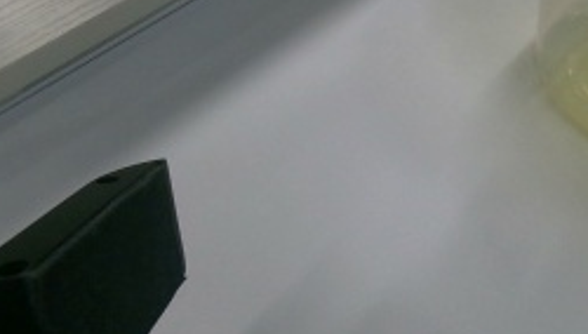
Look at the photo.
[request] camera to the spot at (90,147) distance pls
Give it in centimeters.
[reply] 16.9 centimeters
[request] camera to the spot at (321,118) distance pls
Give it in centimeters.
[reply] 16.9 centimeters
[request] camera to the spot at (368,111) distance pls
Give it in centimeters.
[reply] 17.0 centimeters
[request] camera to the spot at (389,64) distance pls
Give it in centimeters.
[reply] 18.1 centimeters
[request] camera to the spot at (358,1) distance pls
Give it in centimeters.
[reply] 20.2 centimeters
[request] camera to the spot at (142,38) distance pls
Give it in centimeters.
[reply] 19.6 centimeters
